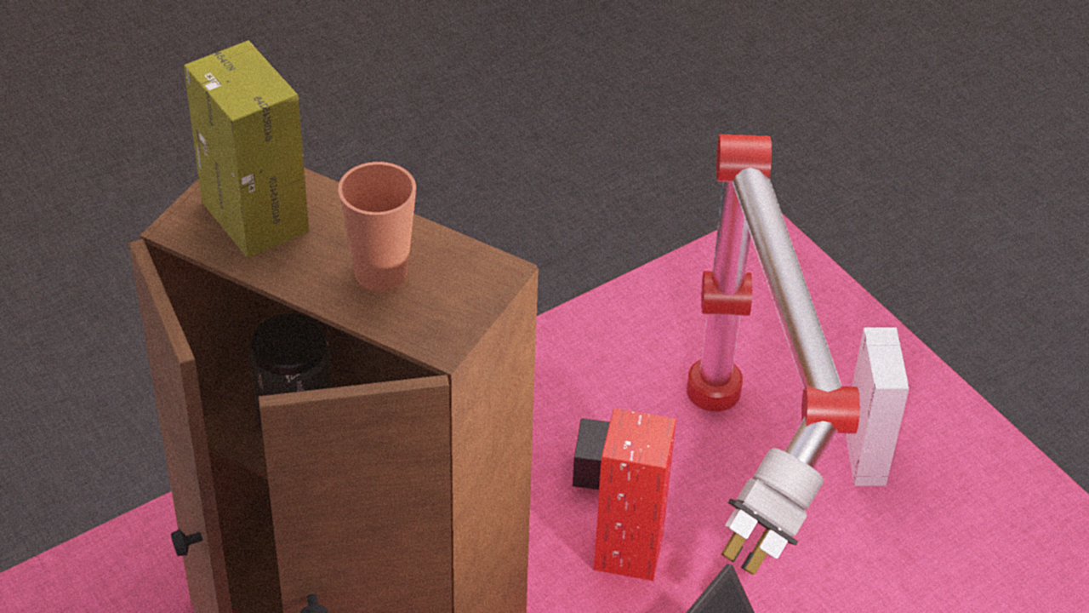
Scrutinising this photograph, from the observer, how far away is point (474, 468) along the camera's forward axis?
6.315 feet

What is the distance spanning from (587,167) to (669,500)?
141.4 centimetres

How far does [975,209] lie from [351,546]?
2.069 m

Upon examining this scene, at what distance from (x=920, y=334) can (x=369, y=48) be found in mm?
1247

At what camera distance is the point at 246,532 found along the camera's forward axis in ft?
7.659

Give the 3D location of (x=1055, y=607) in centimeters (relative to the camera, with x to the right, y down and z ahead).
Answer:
(59.2, 34.8, 231.9)

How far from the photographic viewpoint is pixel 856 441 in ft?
7.946

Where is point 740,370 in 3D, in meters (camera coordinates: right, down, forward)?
(0.247, 0.081, 2.520)

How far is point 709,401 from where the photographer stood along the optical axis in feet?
8.188

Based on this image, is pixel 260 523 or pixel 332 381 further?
pixel 260 523

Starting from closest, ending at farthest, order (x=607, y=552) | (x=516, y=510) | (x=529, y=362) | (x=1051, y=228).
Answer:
(x=529, y=362)
(x=516, y=510)
(x=607, y=552)
(x=1051, y=228)

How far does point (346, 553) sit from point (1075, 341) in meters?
1.908

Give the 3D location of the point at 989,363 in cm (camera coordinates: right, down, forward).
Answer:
(75.9, 9.7, 341.9)

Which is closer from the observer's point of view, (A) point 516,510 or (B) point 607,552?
(A) point 516,510

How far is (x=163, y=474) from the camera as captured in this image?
10.512 feet

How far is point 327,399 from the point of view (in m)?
1.753

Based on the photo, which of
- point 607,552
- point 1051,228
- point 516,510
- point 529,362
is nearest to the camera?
point 529,362

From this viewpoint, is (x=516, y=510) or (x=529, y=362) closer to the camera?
(x=529, y=362)

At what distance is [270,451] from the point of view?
1789 millimetres

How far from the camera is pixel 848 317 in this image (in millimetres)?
2634

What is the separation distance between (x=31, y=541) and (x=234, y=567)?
0.901m

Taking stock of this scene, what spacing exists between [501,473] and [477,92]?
1965 mm

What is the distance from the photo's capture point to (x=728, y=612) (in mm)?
2129
